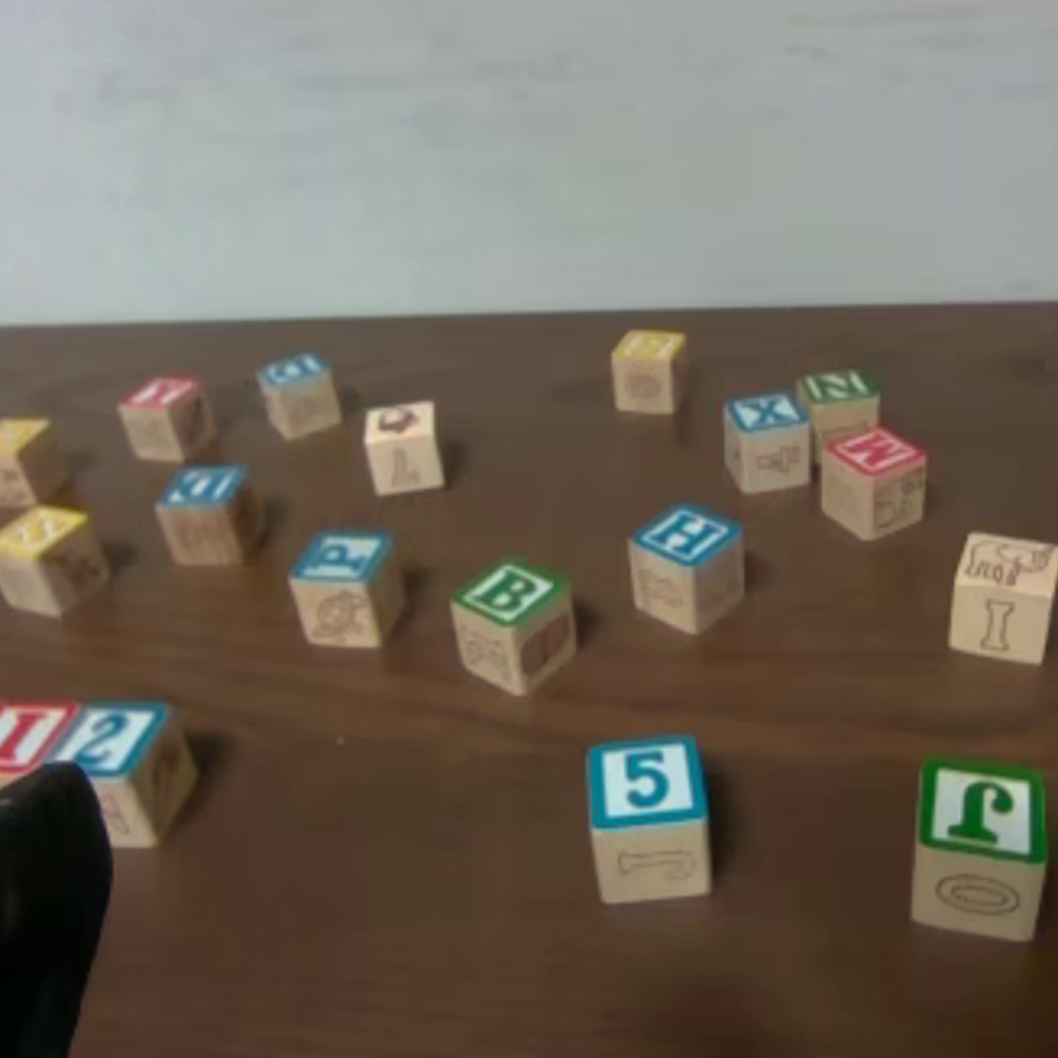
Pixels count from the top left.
the block at pixel (978, 868) width (real) ... 3.0 centimeters
true width of the blue-edged cube at pixel (690, 541) ... 3.9 centimeters
nearest pick (the blue-edged cube at pixel (690, 541), the block at pixel (978, 868)) ... the block
